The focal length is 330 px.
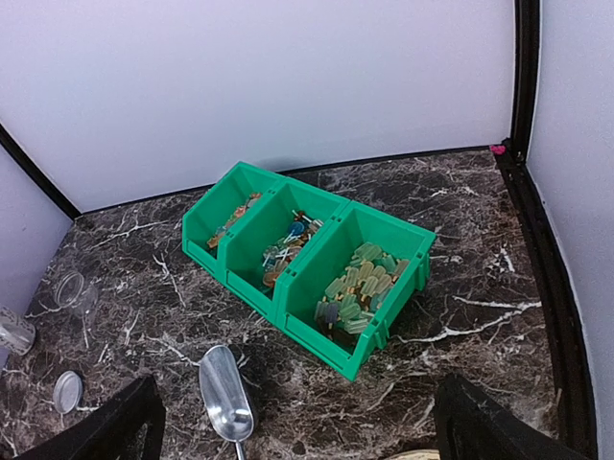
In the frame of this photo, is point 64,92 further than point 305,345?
Yes

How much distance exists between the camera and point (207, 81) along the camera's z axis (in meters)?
0.524

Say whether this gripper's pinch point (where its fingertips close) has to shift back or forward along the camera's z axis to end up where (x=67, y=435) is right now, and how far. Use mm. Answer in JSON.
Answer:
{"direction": "back", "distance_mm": 40}

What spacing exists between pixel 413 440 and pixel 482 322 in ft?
0.515

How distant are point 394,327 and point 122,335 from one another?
0.452m

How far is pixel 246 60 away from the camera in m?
0.486

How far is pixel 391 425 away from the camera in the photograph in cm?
30.2

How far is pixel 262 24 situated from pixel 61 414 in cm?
75.5

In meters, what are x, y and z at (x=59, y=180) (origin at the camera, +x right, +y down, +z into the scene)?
(-0.715, -0.150, 0.798)

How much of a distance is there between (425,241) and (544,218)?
26.6 centimetres

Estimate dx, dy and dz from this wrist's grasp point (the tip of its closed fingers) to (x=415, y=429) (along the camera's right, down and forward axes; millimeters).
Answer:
(125, 159, 196)

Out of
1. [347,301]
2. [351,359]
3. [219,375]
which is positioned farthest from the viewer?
[347,301]

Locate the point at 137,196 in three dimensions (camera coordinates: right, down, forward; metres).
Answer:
(-0.423, -0.090, 0.797)

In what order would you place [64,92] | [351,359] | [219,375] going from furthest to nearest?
1. [64,92]
2. [219,375]
3. [351,359]

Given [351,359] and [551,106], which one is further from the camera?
[551,106]

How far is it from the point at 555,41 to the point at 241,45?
0.471 m

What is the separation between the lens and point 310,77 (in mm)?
495

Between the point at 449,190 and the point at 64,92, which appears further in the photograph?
the point at 64,92

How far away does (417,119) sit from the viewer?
52.1 centimetres

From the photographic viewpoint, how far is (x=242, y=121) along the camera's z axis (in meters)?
0.580

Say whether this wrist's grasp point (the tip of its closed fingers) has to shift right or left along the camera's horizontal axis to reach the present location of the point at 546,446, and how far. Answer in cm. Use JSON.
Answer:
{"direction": "right", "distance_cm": 5.5}

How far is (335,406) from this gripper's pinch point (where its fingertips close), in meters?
0.288

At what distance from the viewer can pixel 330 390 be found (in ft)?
1.150

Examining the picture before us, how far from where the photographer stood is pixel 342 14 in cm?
40.5

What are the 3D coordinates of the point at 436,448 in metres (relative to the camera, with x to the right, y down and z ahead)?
(0.143, 0.225, 0.269)

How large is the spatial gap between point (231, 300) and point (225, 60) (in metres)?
0.389

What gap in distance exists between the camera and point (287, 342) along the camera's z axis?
40.8 cm
